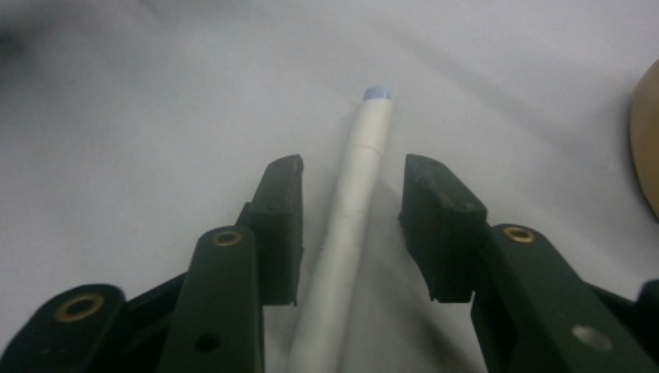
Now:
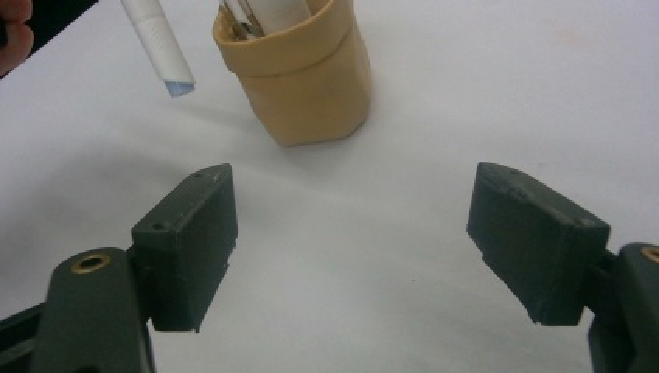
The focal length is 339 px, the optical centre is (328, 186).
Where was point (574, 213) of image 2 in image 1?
on the gripper
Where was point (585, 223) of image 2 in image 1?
on the gripper
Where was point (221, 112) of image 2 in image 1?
[497, 91]
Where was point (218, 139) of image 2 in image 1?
[503, 145]
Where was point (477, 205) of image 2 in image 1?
on the gripper
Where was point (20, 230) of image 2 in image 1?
[62, 160]
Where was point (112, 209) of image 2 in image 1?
hidden
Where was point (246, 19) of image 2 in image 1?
out of view
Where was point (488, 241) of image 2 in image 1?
on the gripper
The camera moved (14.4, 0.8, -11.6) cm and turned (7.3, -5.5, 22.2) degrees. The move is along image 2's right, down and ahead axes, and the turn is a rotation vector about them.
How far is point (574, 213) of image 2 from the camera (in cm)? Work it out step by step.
In image 1: it moves with the camera, so can't triangulate
Depth by eye ~ 7.0 cm
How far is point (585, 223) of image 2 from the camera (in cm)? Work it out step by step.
In image 1: it moves with the camera, so can't triangulate
Depth by eye ~ 6.7 cm
